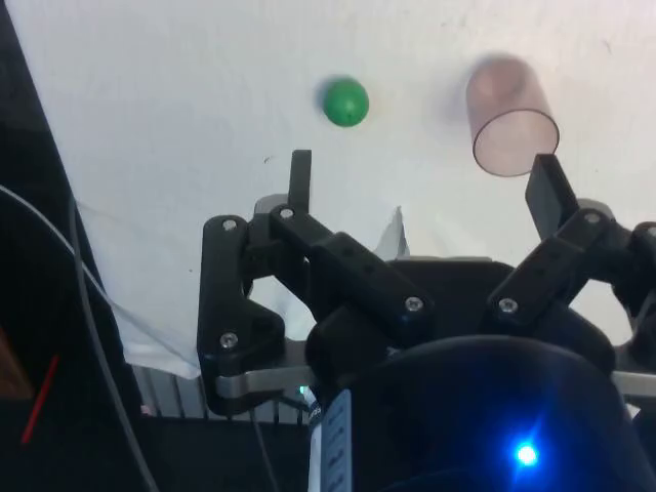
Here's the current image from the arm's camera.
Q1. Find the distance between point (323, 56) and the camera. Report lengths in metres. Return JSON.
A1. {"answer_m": 0.570}

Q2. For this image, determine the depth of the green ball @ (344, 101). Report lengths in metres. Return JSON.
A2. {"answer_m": 0.568}

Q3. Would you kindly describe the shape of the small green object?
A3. It is round, like a sphere.

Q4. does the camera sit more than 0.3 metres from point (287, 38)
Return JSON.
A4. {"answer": true}

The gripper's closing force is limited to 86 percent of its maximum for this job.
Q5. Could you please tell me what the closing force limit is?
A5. 86 percent of maximum

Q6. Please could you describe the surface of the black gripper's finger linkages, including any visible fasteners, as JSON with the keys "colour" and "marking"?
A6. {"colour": "black", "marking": "round metal screw heads"}

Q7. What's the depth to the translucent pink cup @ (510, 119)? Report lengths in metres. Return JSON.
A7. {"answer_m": 0.503}

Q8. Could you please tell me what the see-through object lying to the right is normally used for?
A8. It is normally used for holding drinks.

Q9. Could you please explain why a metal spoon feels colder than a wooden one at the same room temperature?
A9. Metal conducts heat away from your hand faster than wood does.

